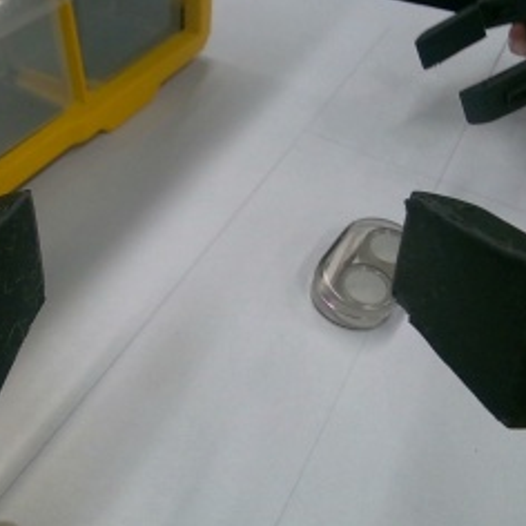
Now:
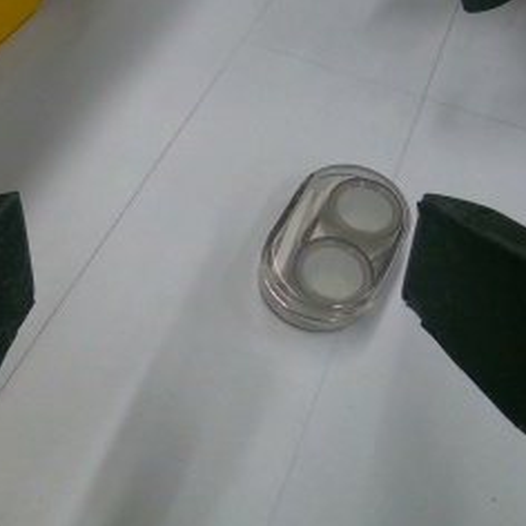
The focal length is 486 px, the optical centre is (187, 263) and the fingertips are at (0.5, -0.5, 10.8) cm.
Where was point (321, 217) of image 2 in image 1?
[358, 251]
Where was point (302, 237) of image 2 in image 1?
[344, 263]
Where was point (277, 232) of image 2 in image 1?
[326, 258]
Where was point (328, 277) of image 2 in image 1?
[362, 289]
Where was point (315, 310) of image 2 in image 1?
[352, 310]
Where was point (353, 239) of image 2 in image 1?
[380, 266]
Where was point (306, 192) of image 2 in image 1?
[348, 234]
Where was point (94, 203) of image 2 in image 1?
[190, 234]
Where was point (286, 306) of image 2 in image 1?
[331, 306]
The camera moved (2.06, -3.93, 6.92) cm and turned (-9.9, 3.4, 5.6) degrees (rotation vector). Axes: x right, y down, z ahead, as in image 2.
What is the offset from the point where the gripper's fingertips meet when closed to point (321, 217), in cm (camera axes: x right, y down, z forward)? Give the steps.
Match in image 1: (358, 251)
Lens distortion: small
Without the rotation = (358, 251) rotated by (9.9, -3.4, -5.6) degrees = (323, 151)
Parallax in y = 151 - 217 = -66 px
Pixels from centre = 151 - 263 = -112 px
Depth = (focal length × move down - pixels from centre × move ahead) / parallax = (486 × (-3.93) - (-112) × 6.92) / (-66) = (-1909.98 - (-775.04)) / (-66) = -1134.94 / (-66) = 17.2 cm
Right of the camera = (x - centre x) × depth / focal length = (321 - 187) × 17.2 / 486 = 4.7 cm
Down from the camera = (y - centre y) × depth / focal length = (217 - 263) × 17.2 / 486 = -1.6 cm
Offset = (right, down, depth) - fingertips = (4.7, -1.6, 17.2) - (0.5, -0.5, 10.8) = (4.2, -1.1, 6.4) cm
Would closing now pinch that exact spot? no
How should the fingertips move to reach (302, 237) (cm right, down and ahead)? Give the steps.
Match in image 1: (344, 263)
Lens distortion: small
Without the rotation = (344, 263) rotated by (9.9, -3.4, -5.6) degrees = (310, 165)
Parallax in y = 165 - 237 = -72 px
Pixels from centre = 165 - 263 = -98 px
Depth = (focal length × move down - pixels from centre × move ahead) / parallax = (486 × (-3.93) - (-98) × 6.92) / (-72) = (-1909.98 - (-678.16)) / (-72) = -1231.82 / (-72) = 17.1 cm
Right of the camera = (x - centre x) × depth / focal length = (302 - 187) × 17.1 / 486 = 4.0 cm
Down from the camera = (y - centre y) × depth / focal length = (237 - 263) × 17.1 / 486 = -0.9 cm
Offset = (right, down, depth) - fingertips = (4.0, -0.9, 17.1) - (0.5, -0.5, 10.8) = (3.5, -0.4, 6.3) cm
Would closing now pinch that exact spot? no
